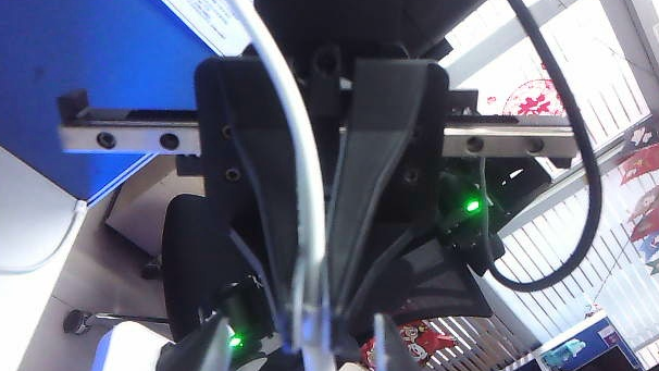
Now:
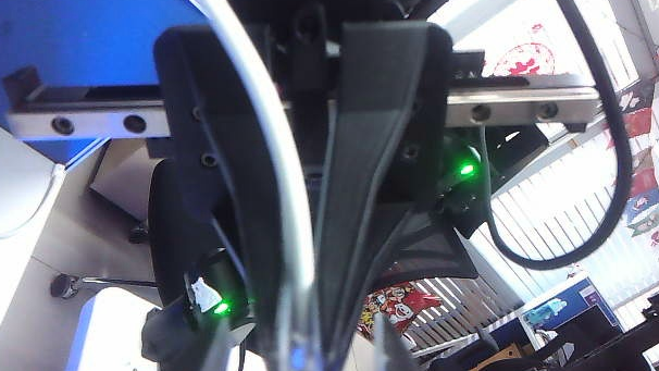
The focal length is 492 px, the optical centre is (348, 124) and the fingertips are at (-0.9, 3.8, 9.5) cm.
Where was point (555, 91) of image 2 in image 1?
[541, 129]
